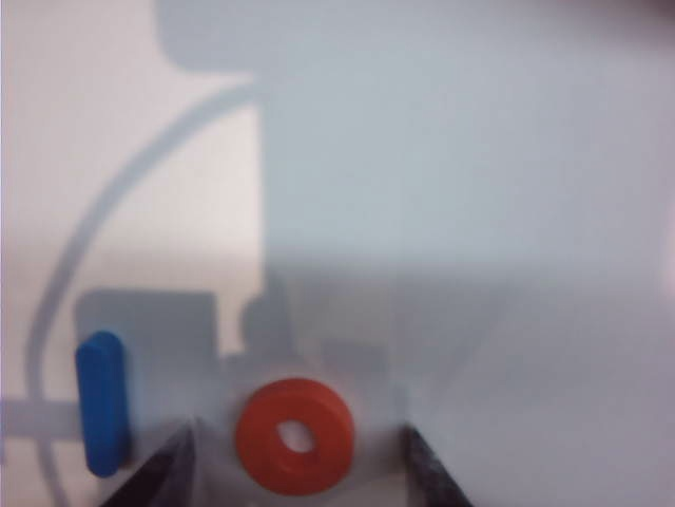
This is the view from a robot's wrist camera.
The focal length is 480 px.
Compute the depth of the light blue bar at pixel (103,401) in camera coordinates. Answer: about 9.9 centimetres
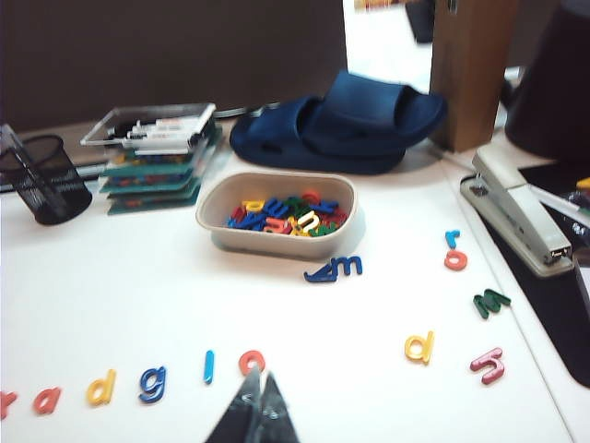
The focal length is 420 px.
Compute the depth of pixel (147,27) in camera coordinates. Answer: about 64.3 centimetres
